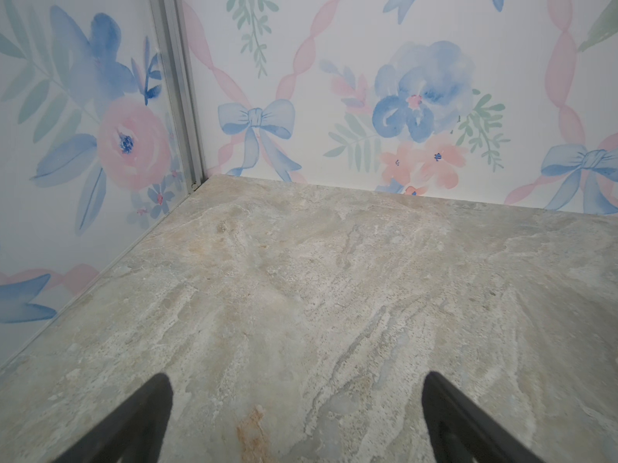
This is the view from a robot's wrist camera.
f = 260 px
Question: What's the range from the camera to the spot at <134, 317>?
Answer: 23 centimeters.

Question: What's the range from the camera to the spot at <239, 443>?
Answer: 16 centimeters.

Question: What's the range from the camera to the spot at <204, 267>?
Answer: 29 centimeters.

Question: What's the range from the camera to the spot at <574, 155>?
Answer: 45 centimeters.

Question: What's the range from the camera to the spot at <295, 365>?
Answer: 20 centimeters.

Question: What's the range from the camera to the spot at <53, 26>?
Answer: 24 centimeters.

